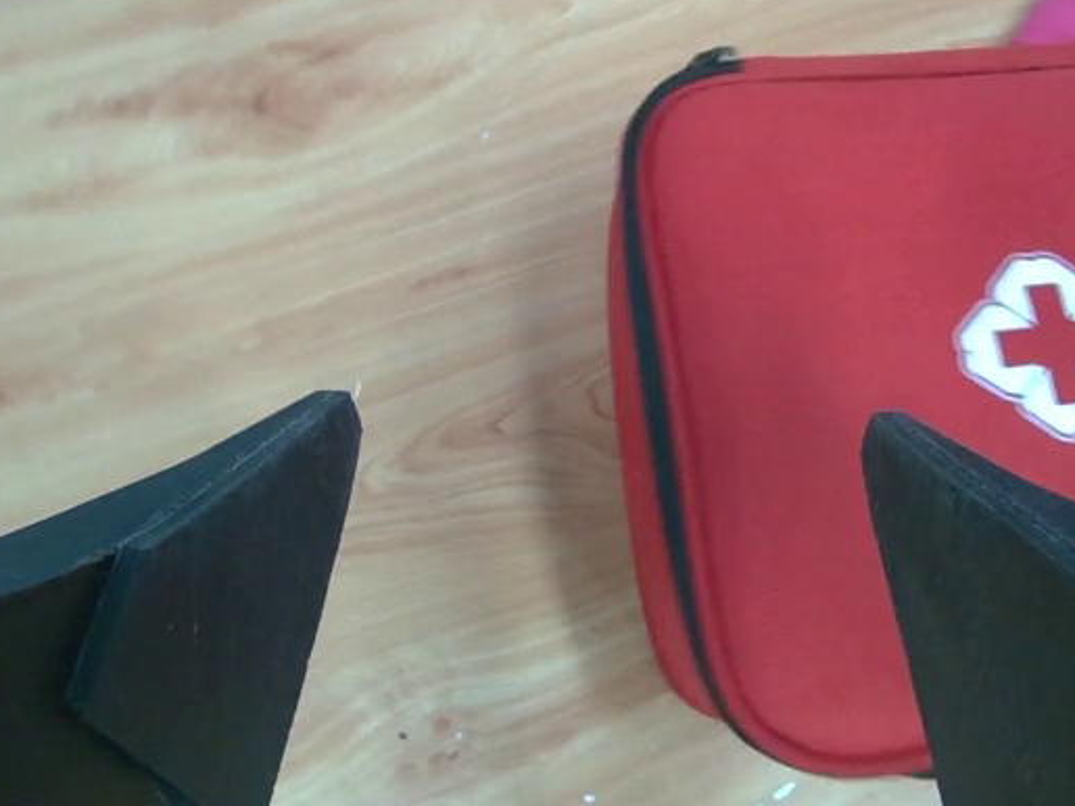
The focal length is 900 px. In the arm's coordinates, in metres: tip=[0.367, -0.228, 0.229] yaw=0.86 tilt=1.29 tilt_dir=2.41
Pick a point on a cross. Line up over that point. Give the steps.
Cross: at (1059, 345)
Spot straight below the gripper: (583, 586)
Offset right in the picture ≈ 0.144 m
Offset up in the picture ≈ 0.063 m
Picture right, in the arm's axes = (cos(yaw), sin(yaw)) = (cos(0.86), sin(0.86)) = (0.652, 0.758)
Picture up, in the arm's axes = (-sin(yaw), cos(yaw)) = (-0.758, 0.652)
Move = offset right · picture right + offset up · picture up = 0.144 · (0.652, 0.758) + 0.063 · (-0.758, 0.652) = (0.046, 0.150) m
New position = tip + move = (0.367, -0.228) + (0.046, 0.150) = (0.413, -0.078) m
Distance to move = √(0.046² + 0.150²) = 0.157 m
Lined up before moving (within 0.02 m)? 0.157 ≥ 0.02, so no
